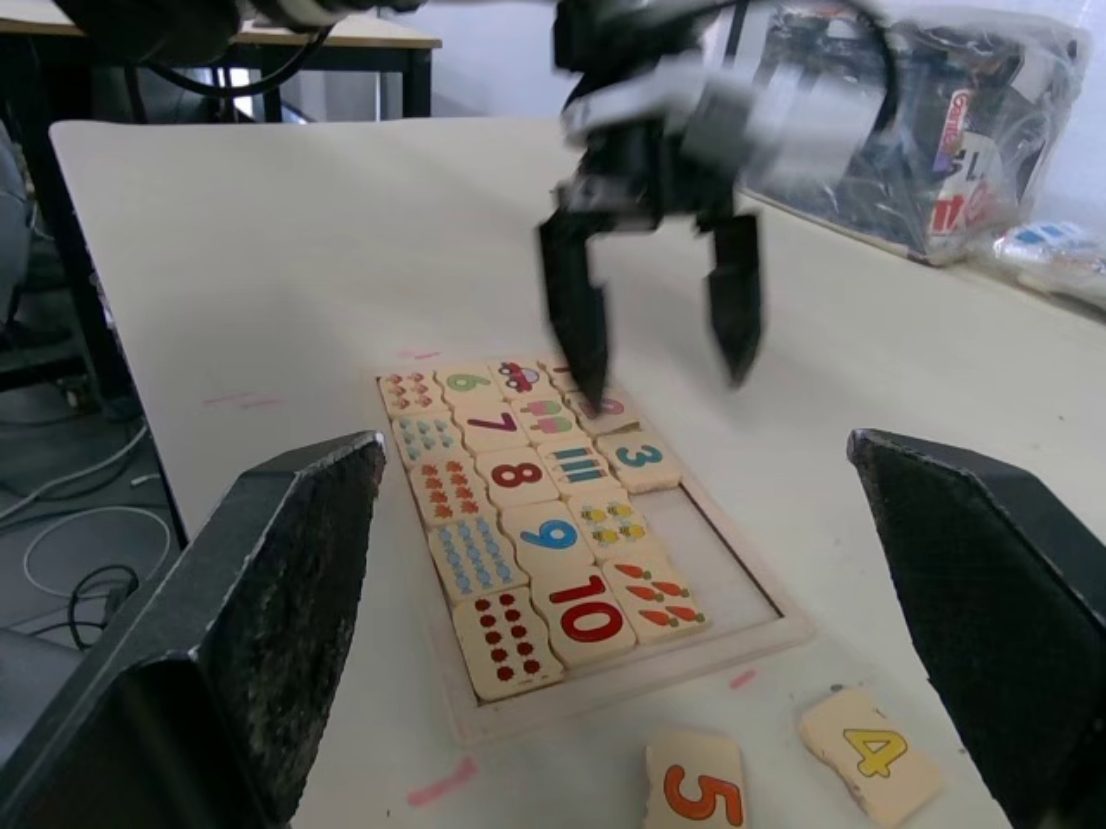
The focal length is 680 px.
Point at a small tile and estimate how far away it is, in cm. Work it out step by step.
Pixel: (502, 629)
Opposite edges: (465, 657), (546, 630)
Apparent size = √((546 - 465)² + (657 - 630)²) = 85 px
Physical size ≈ 2.7 cm
Depth = focal length × physical size / apparent size = 680 × 2.7 / 85 = 21.6 cm
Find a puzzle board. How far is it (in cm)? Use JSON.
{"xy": [531, 517], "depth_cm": 26.3}
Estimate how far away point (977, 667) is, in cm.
7.3
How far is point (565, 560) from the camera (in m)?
0.247
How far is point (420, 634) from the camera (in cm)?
21.6
